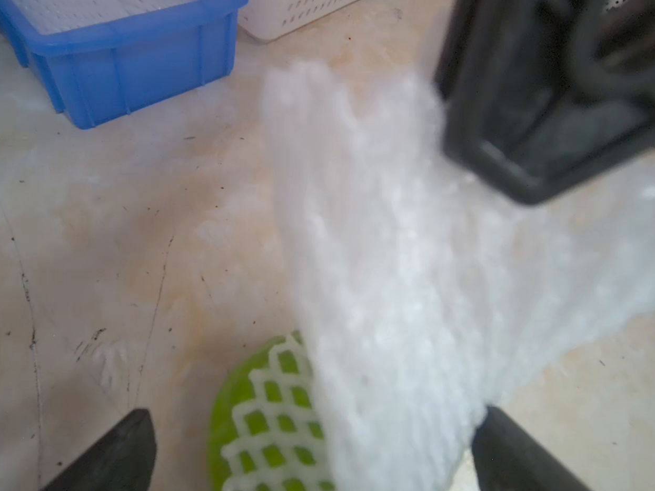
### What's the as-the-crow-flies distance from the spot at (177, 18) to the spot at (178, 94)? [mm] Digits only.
57

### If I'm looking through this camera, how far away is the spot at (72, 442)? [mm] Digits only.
141

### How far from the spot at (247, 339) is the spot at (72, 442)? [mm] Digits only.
78

